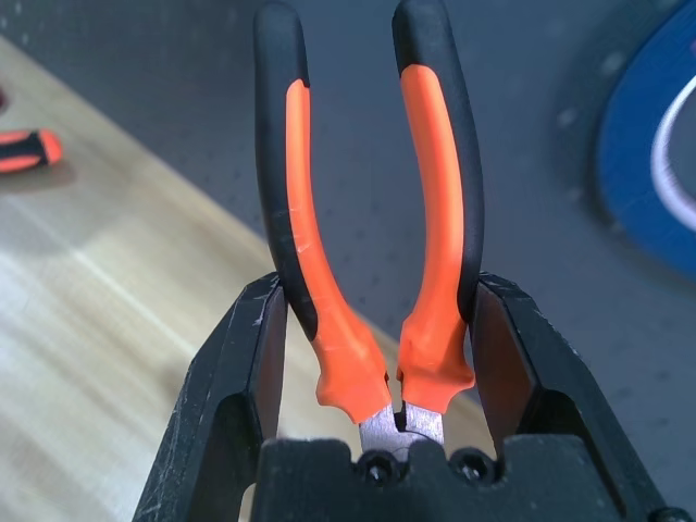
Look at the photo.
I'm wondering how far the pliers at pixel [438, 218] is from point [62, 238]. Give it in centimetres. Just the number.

25.6

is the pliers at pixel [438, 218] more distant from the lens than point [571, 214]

No.

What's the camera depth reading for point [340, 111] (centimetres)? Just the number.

22.1

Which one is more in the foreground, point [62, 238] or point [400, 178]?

point [400, 178]

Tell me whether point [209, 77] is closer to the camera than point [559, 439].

No.

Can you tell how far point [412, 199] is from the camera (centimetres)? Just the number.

22.6

